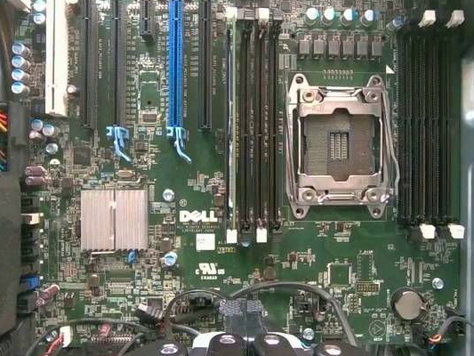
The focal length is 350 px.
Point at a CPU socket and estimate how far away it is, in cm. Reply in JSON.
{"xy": [339, 149], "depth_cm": 25.1}
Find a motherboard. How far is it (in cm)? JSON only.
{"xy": [245, 125], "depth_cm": 24.7}
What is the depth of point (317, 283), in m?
0.25
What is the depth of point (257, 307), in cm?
12.7
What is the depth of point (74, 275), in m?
0.25
